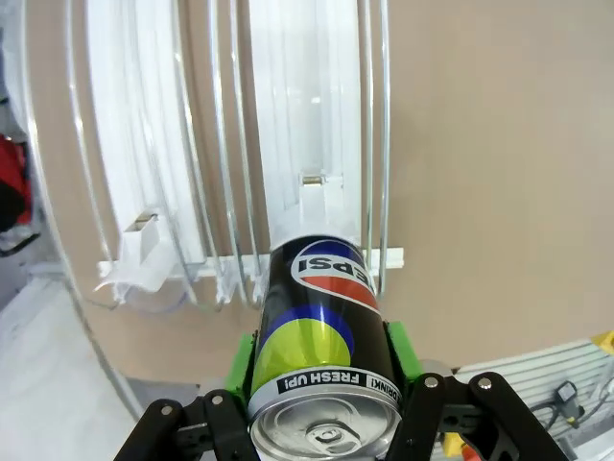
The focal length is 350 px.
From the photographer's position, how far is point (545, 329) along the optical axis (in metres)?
0.300

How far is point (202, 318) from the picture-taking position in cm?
28.6

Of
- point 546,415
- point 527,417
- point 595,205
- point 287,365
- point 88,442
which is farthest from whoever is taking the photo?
point 88,442

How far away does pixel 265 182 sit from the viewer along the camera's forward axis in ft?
0.736

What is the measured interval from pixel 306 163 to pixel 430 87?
9.7cm

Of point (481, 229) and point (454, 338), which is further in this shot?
point (454, 338)

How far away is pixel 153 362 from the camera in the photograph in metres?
0.314

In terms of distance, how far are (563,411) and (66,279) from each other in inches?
72.02

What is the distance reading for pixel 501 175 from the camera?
0.755 ft

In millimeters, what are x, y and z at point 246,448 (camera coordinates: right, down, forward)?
(-16, 56, 79)

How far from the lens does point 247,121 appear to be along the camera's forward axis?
21.2cm

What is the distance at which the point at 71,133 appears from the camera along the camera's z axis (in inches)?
8.37

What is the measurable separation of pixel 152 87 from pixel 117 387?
6.005 feet

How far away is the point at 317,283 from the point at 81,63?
0.733 feet

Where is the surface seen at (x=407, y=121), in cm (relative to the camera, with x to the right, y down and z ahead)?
(6.6, -7.5, 21.5)

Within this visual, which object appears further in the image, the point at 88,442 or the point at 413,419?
the point at 88,442

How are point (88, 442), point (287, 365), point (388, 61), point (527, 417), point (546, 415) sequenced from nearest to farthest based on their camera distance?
point (527, 417), point (287, 365), point (388, 61), point (546, 415), point (88, 442)

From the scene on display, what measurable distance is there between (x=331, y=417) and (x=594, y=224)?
0.309 meters

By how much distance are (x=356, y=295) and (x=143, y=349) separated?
266 millimetres

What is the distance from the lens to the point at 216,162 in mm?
223

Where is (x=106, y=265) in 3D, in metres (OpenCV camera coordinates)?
(-0.170, 0.025, 0.261)

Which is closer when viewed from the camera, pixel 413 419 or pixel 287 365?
pixel 413 419

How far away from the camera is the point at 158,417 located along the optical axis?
8.8 cm
